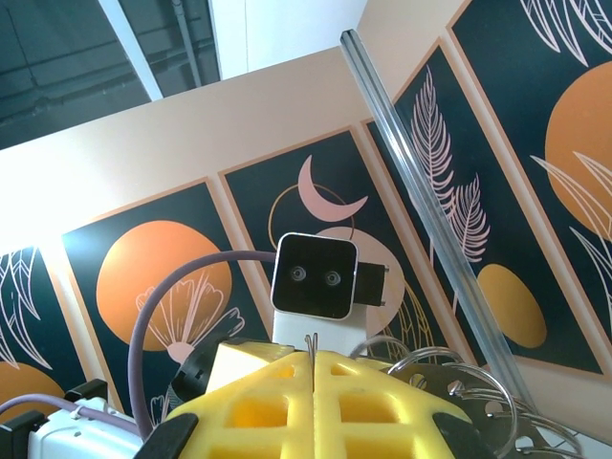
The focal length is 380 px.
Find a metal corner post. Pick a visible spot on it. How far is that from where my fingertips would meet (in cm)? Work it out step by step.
Where the fingertips would meet: at (314, 372), depth: about 9.3 cm
Metal corner post: at (460, 273), depth: about 83.5 cm
Ahead = object depth - fingertip depth = 83.5 - 9.3 = 74.2 cm
Right of the fingertips: about 34.1 cm
Down from the fingertips: about 5.3 cm
Total distance = sqrt(ahead^2 + right^2 + down^2) = sqrt(74.2^2 + 34.1^2 + 5.3^2) = 81.8 cm
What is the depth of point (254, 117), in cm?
84.7
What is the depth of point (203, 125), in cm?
82.6
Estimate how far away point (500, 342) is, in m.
0.814
